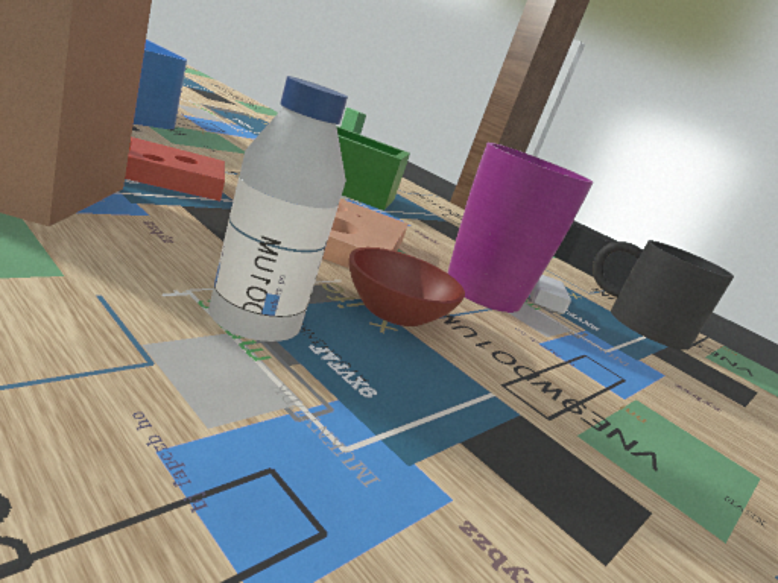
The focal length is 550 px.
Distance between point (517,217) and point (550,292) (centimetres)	10.4
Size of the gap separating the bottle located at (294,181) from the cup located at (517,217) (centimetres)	16.3
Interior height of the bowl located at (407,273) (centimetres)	2.4
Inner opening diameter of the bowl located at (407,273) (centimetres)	7.6
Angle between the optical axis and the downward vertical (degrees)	69
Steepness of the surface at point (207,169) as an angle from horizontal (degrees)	2
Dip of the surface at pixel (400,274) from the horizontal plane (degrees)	56
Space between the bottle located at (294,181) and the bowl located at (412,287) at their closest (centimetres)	3.9
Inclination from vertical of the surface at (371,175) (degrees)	0
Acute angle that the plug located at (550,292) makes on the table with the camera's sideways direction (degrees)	81
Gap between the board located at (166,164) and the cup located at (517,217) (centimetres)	20.1
